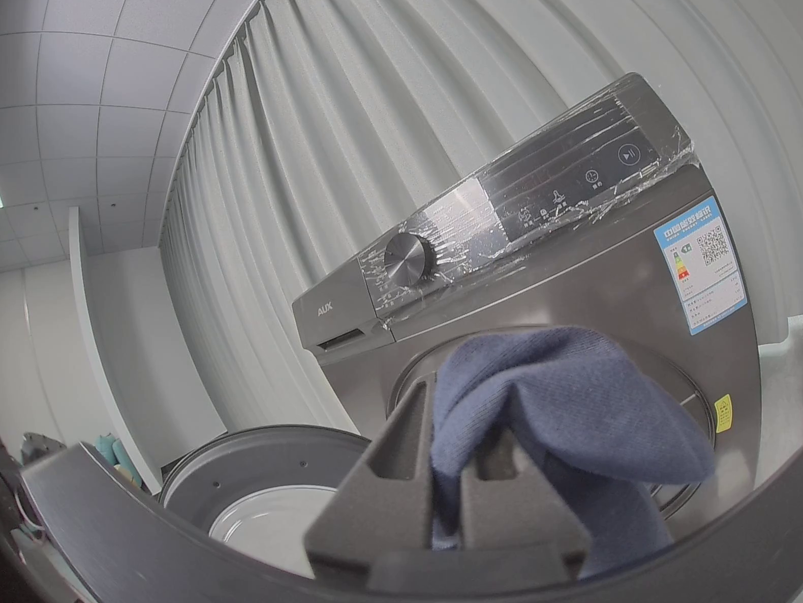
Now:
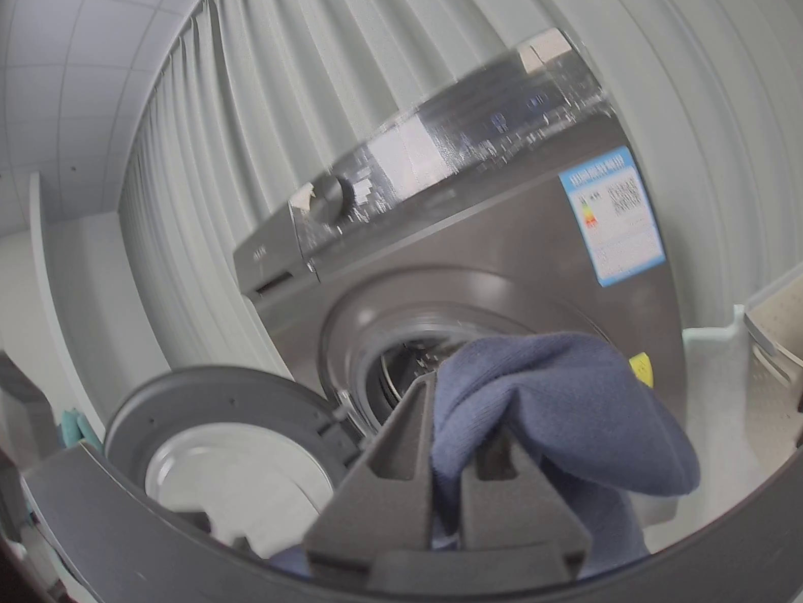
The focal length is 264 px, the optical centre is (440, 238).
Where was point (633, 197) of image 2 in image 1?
[720, 246]
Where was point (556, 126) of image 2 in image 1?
[649, 181]
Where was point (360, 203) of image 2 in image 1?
[443, 263]
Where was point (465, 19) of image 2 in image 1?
[501, 51]
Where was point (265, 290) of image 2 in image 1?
[330, 345]
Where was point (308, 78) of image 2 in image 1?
[348, 119]
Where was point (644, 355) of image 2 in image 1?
[727, 396]
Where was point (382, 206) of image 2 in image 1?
[469, 266]
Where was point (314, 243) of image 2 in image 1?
[390, 303]
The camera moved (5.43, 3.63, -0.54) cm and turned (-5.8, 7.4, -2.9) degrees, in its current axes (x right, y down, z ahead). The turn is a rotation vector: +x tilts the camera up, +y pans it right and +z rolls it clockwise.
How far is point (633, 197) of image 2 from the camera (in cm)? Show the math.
In image 1: (720, 246)
Lens distortion: too large to triangulate
Depth: about 19.9 cm
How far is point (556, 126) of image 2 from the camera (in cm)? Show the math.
In image 1: (649, 181)
Lens distortion: too large to triangulate
Depth: about 20.3 cm
